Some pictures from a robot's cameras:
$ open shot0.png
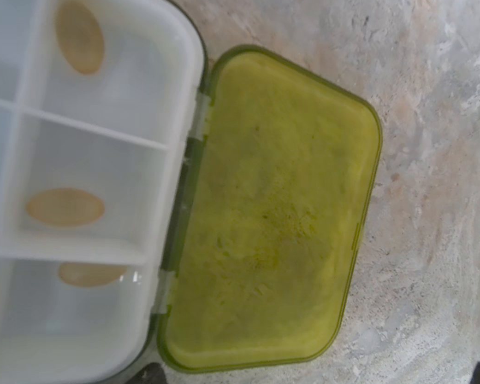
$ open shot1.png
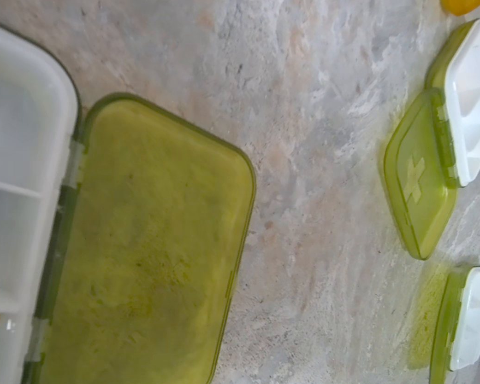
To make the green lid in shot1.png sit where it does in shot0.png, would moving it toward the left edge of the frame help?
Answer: no
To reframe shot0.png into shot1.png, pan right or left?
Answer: right
